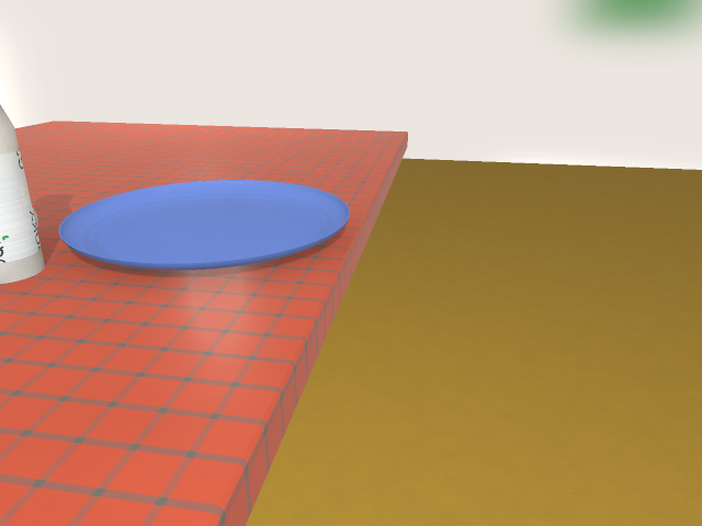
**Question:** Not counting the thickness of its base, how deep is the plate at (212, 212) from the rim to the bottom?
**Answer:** about 1.4 centimeters

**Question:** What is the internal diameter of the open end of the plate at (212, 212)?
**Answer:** about 23.6 centimeters

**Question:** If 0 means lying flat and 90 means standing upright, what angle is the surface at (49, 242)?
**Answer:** about 0°

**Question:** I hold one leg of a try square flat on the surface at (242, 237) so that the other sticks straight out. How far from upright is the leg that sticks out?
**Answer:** about 0°

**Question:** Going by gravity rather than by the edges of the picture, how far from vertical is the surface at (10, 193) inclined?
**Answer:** about 0°

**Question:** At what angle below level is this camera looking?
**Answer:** about 22°

